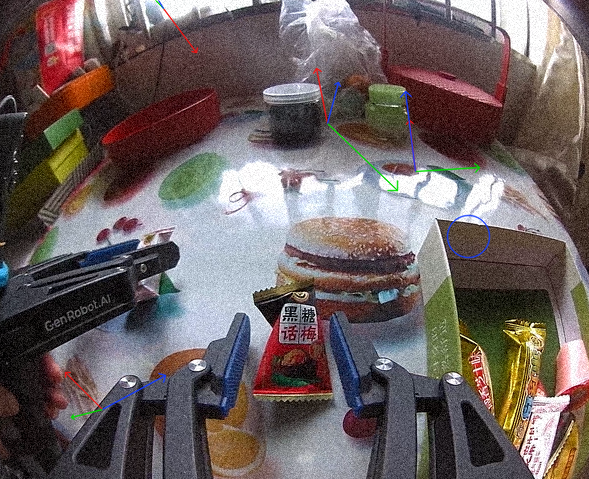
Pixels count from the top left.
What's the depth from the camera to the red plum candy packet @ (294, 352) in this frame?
99 millimetres.
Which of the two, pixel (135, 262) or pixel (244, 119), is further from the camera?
Pixel (244, 119).
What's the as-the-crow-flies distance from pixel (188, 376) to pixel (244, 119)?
375 millimetres.
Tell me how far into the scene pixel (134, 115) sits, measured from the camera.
360 millimetres.
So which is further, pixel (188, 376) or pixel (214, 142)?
Pixel (214, 142).
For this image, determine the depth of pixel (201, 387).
66 millimetres.
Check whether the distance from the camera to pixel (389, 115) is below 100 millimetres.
No.
